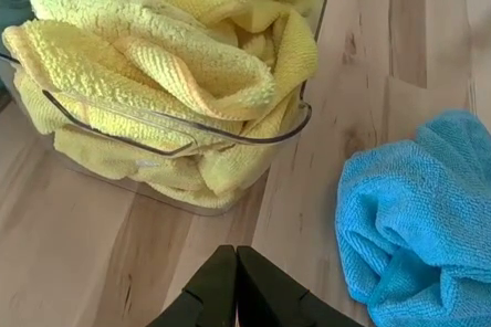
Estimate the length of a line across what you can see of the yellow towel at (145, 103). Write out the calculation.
Actual span ≈ 14.2 cm
Endpoints: (24, 103), (296, 103)
Apparent span = 296 - 24 = 272 px
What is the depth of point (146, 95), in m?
0.14
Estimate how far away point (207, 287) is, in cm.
7.5
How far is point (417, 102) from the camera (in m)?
0.33
